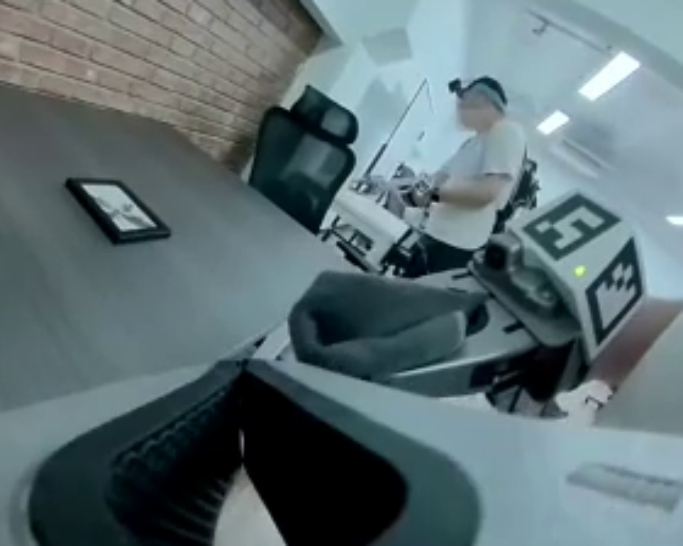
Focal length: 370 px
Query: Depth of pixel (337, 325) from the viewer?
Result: 8.8 inches
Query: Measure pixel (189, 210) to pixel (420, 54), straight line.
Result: 75.2 inches
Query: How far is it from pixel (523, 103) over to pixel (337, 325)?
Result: 224.3 inches
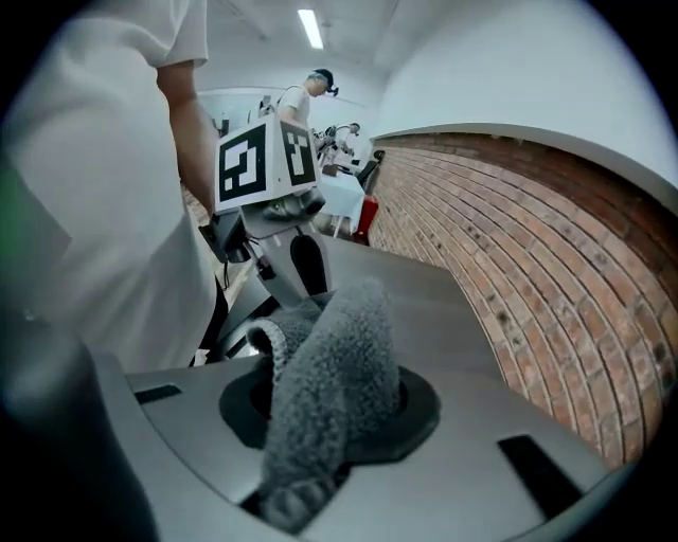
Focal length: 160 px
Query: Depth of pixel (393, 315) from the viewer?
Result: 16.5 inches
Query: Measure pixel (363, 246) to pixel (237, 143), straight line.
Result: 23.2 inches
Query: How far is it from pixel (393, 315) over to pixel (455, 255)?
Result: 22.1 inches
